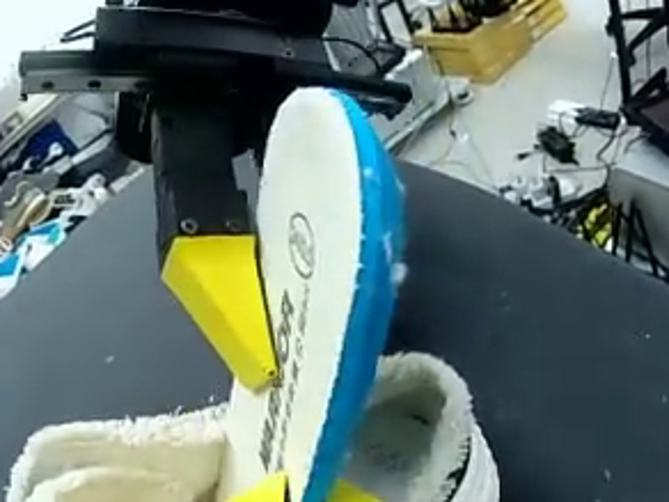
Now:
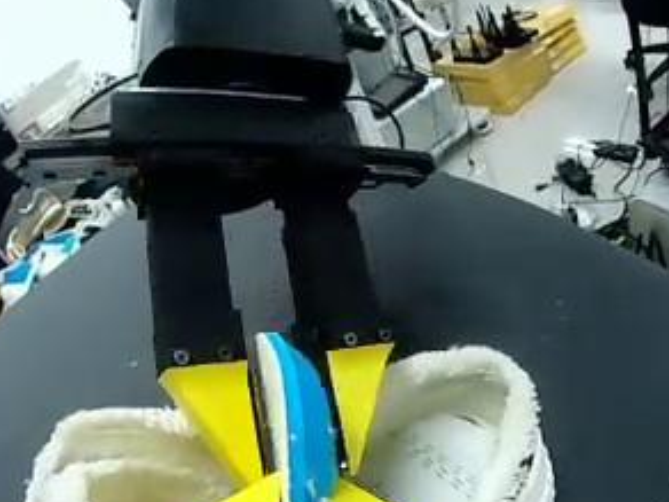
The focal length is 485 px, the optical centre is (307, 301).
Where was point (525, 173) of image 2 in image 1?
[508, 141]
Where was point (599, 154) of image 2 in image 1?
[581, 122]
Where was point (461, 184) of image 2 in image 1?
[425, 172]
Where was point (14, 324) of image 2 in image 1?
[5, 317]
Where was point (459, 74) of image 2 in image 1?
[438, 45]
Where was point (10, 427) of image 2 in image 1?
[1, 425]
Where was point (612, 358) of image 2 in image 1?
[553, 350]
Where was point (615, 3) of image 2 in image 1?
out of view
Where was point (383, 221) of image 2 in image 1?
hidden
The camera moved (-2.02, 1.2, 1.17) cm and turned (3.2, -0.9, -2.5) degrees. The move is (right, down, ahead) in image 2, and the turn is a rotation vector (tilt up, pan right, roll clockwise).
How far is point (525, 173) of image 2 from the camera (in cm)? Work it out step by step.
Match in image 1: (508, 141)
Lens distortion: too large to triangulate
Depth by eye ≈ 155.5 cm
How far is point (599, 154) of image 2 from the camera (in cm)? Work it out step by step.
Match in image 1: (581, 122)
Lens distortion: too large to triangulate
Depth by eye ≈ 144.1 cm
